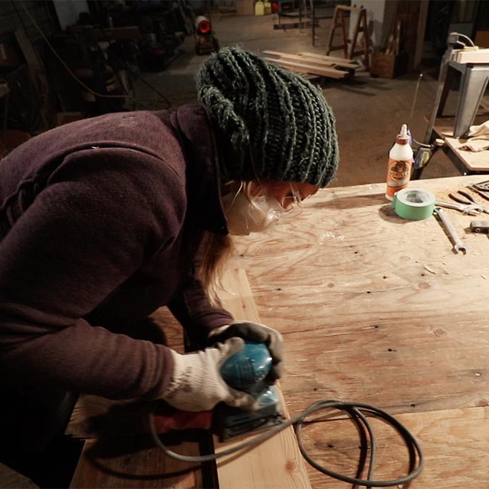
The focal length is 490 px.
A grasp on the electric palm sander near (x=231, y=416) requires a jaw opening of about 12cm.
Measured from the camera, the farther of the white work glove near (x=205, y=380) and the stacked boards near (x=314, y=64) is the stacked boards.
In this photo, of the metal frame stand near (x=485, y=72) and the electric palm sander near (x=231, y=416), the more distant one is the metal frame stand.
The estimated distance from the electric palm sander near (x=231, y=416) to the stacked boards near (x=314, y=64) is 384cm.
